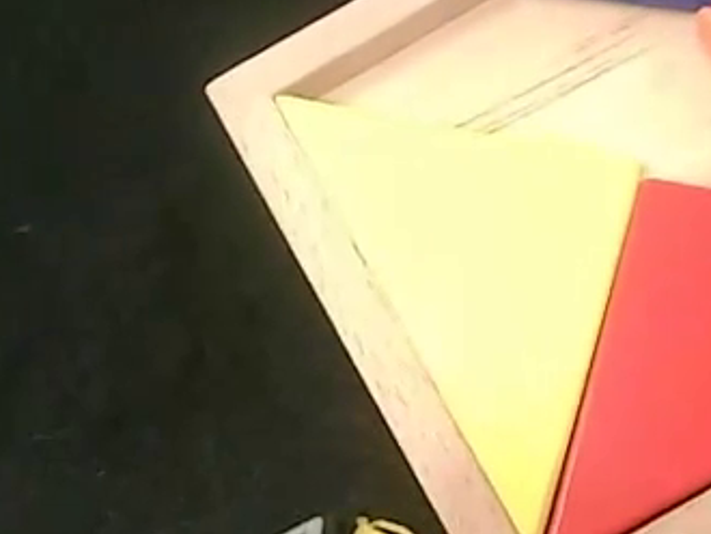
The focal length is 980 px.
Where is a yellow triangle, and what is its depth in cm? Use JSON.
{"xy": [485, 233], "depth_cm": 17.5}
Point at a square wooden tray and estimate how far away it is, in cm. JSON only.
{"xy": [453, 48], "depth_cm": 18.8}
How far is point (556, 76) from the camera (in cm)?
18.3
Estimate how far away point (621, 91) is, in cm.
18.0
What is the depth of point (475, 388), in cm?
16.6
